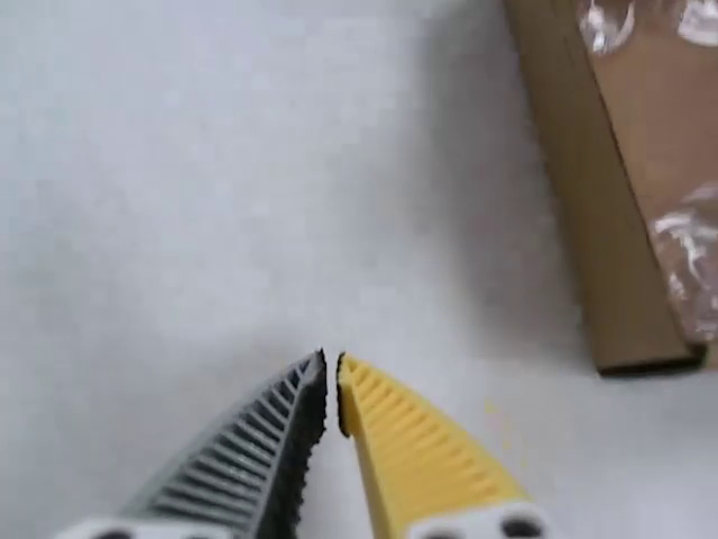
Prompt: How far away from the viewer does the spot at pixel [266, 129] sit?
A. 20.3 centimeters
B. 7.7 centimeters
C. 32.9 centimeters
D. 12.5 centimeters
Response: A

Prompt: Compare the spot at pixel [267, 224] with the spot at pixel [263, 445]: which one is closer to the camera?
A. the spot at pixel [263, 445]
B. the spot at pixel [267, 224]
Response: A

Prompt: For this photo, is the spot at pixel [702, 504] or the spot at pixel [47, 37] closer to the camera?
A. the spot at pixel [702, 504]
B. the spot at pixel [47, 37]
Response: A

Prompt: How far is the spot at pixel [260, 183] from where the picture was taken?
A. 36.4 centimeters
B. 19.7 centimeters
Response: B

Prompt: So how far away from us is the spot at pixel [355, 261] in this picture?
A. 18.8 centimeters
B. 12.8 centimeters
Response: A

